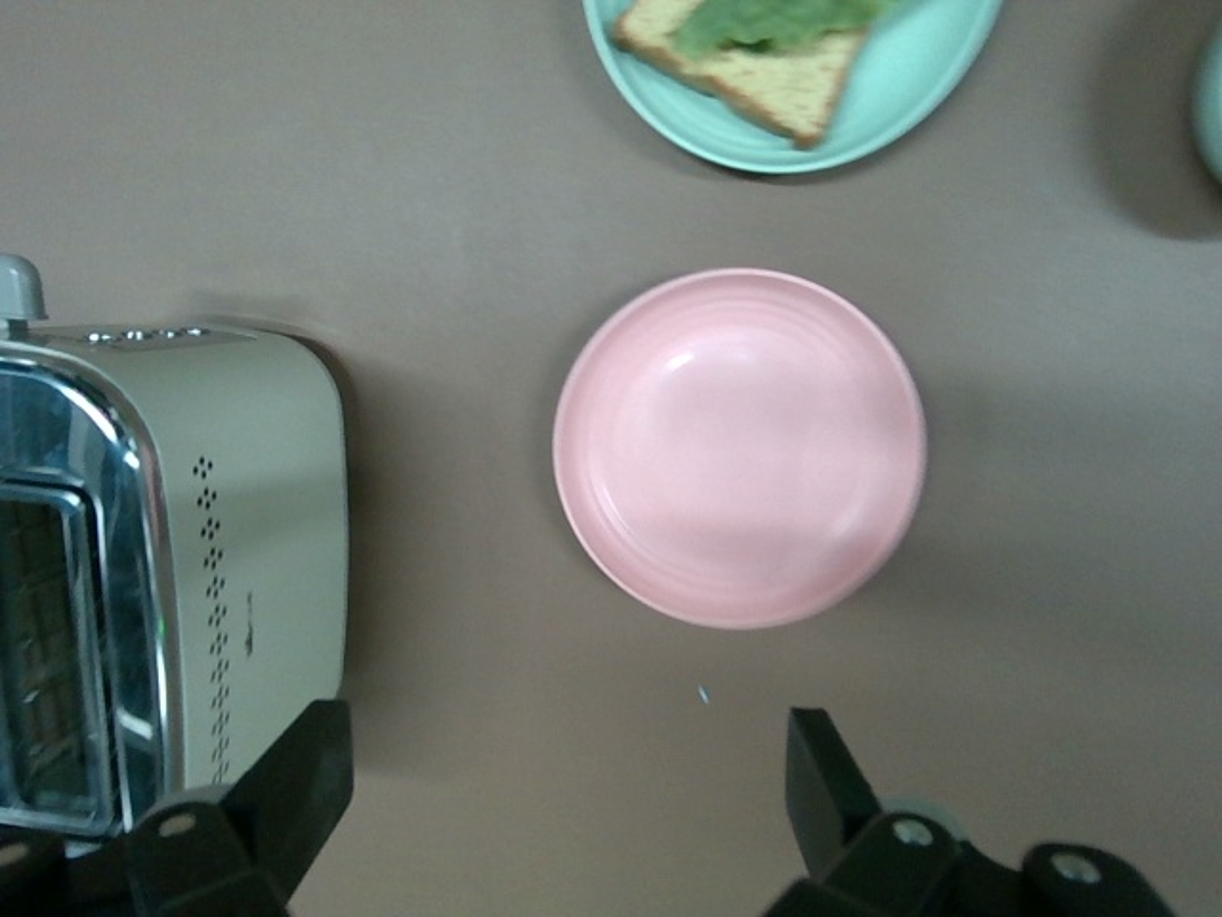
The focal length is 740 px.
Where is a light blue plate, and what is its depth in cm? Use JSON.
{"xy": [923, 46], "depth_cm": 36.0}
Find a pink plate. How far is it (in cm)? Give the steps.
Pixel: (739, 440)
Edge pixels: (554, 448), (925, 448)
Span in pixels = 925 - 554 = 371 px
Real span ≈ 20.4 cm
Depth = focal length * real span / span in pixels = 740 * 20.4 / 371 = 40.7 cm
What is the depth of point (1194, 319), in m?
0.385
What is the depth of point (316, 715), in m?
0.140
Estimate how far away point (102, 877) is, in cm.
10.1
